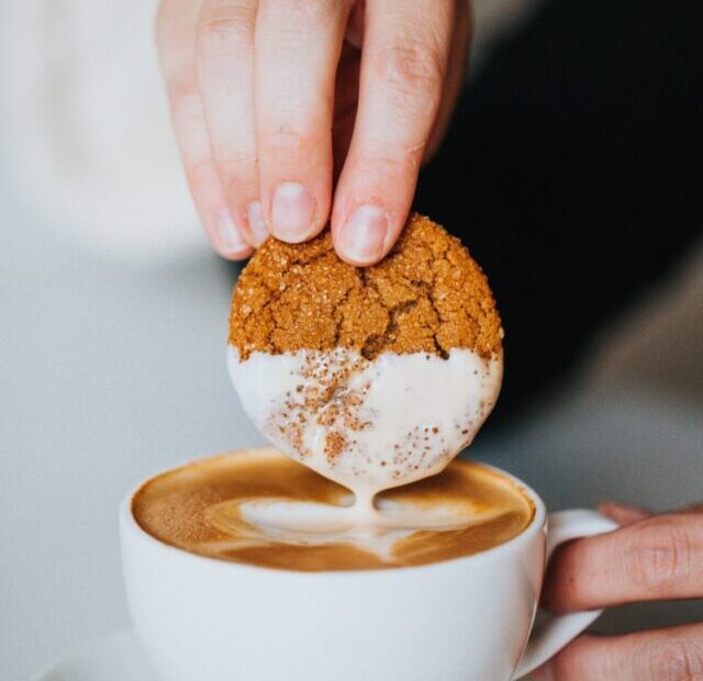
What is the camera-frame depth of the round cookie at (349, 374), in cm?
30.3
